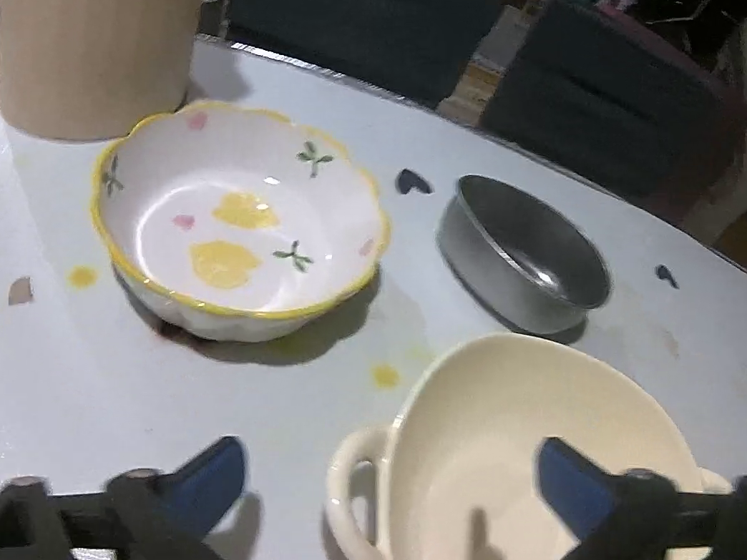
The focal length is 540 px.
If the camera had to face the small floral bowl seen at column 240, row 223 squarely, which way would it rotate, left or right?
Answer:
left
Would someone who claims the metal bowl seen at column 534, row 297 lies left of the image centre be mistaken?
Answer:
yes
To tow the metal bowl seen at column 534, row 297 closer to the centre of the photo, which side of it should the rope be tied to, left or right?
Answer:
left
